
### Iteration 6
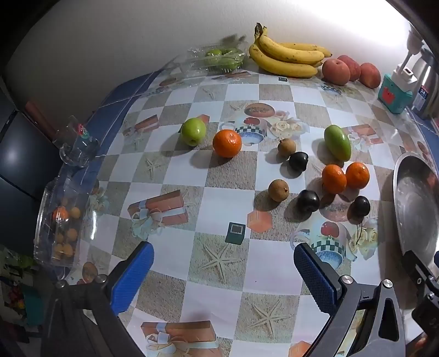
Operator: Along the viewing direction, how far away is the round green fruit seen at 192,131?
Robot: The depth at the round green fruit seen at 192,131 is 0.231 m.
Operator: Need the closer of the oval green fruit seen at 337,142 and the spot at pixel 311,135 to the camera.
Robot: Of the oval green fruit seen at 337,142 and the spot at pixel 311,135, the shallower in depth is the oval green fruit seen at 337,142.

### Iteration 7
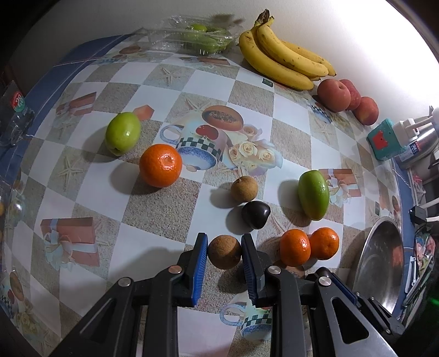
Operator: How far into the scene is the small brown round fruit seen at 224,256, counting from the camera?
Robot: The small brown round fruit seen at 224,256 appears at a camera distance of 0.109 m.
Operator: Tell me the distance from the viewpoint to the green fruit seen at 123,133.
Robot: The green fruit seen at 123,133 lies at roughly 0.135 m from the camera.
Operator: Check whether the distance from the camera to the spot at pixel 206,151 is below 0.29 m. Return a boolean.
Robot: true
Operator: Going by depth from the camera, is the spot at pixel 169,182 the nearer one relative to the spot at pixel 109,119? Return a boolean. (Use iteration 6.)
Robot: true

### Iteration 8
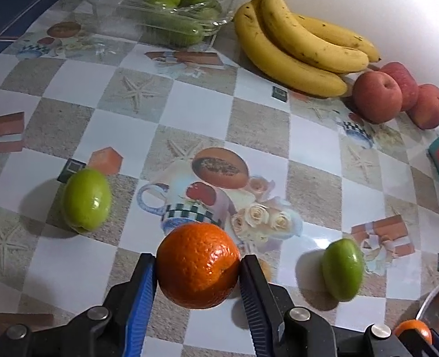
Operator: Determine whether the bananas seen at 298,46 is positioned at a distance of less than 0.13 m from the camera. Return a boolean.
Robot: false
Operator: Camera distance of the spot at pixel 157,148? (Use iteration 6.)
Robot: The depth of the spot at pixel 157,148 is 0.275 m.

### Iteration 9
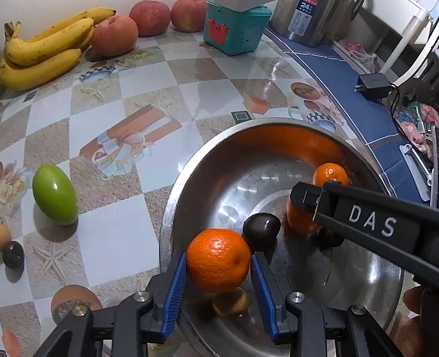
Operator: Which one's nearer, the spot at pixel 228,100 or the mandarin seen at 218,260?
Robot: Out of the spot at pixel 228,100 and the mandarin seen at 218,260, closest to the camera is the mandarin seen at 218,260.
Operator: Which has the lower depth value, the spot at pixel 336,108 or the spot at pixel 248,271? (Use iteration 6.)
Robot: Comparing the spot at pixel 336,108 with the spot at pixel 248,271, the nearer to the camera is the spot at pixel 248,271.

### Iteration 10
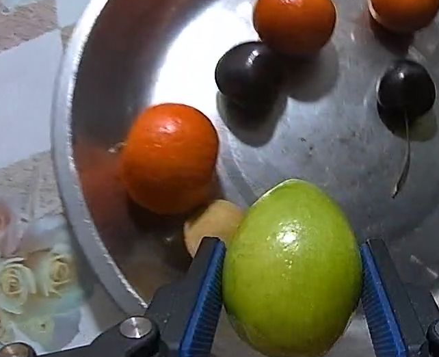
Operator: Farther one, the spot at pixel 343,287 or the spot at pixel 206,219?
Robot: Out of the spot at pixel 343,287 and the spot at pixel 206,219, the one further from the camera is the spot at pixel 206,219.

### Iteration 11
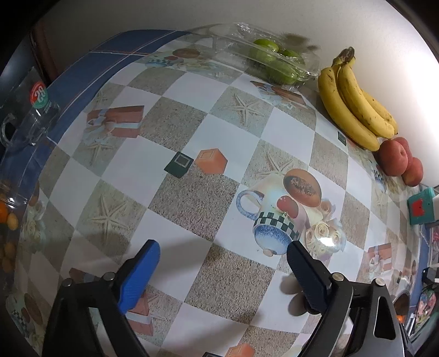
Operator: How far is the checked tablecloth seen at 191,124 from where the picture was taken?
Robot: The checked tablecloth seen at 191,124 has a depth from the camera of 0.175 m.
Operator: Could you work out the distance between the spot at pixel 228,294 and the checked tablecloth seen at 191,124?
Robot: The 3D distance between the spot at pixel 228,294 and the checked tablecloth seen at 191,124 comes to 0.178 m.
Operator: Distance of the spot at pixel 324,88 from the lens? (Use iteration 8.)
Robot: From where the picture was taken, the spot at pixel 324,88 is about 0.321 m away.
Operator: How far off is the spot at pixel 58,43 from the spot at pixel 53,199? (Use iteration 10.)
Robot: The distance separating the spot at pixel 53,199 and the spot at pixel 58,43 is roughly 0.077 m.
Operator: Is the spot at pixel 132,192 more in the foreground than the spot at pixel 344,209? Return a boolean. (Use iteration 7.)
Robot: true
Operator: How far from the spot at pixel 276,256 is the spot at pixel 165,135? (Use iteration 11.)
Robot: The actual distance between the spot at pixel 165,135 and the spot at pixel 276,256 is close to 0.169 m.
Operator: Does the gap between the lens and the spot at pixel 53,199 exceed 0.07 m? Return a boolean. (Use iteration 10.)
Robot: true
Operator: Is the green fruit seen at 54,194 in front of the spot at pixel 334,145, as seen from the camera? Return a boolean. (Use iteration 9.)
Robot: true
